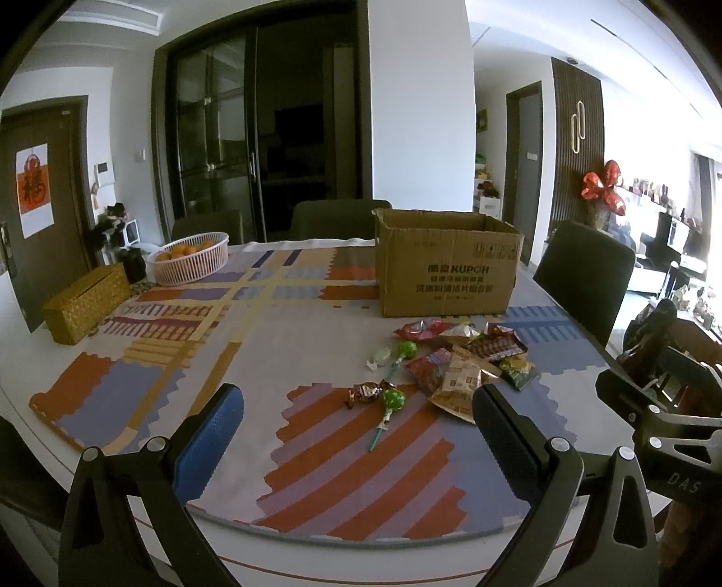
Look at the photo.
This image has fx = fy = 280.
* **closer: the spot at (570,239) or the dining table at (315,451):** the dining table at (315,451)
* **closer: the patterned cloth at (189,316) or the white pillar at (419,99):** the patterned cloth
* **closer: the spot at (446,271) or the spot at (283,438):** the spot at (283,438)
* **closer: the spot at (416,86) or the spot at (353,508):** the spot at (353,508)
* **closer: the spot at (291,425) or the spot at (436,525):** the spot at (436,525)
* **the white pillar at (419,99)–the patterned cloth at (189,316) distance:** 153.8 centimetres
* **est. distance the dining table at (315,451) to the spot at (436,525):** 13.6 centimetres
